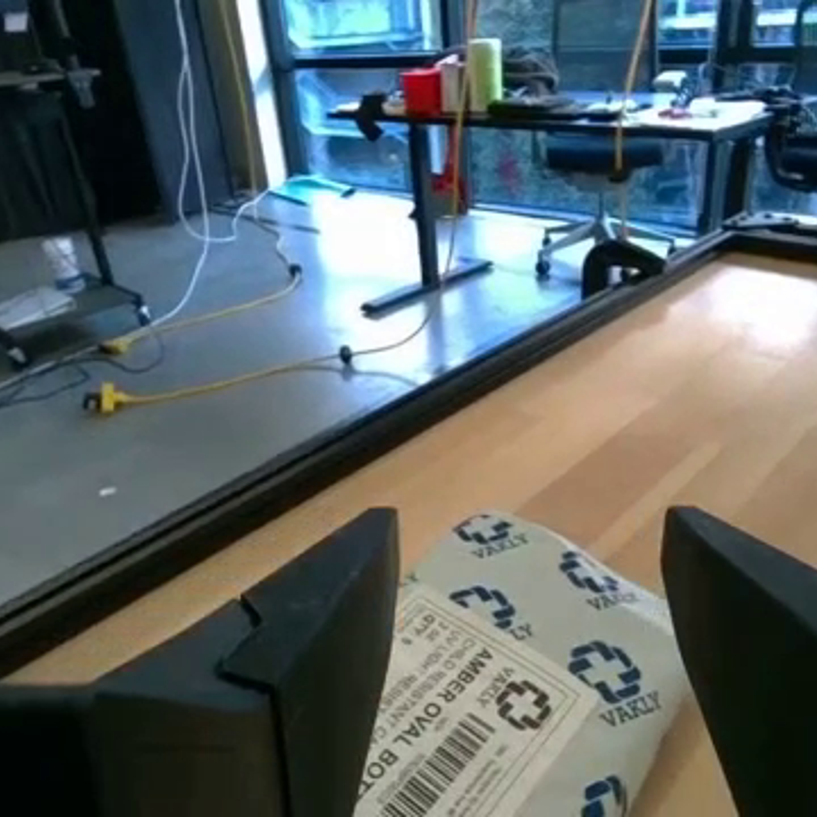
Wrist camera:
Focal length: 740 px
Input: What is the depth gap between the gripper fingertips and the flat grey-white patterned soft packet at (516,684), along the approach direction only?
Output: The flat grey-white patterned soft packet at (516,684) is 4.0 in ahead.
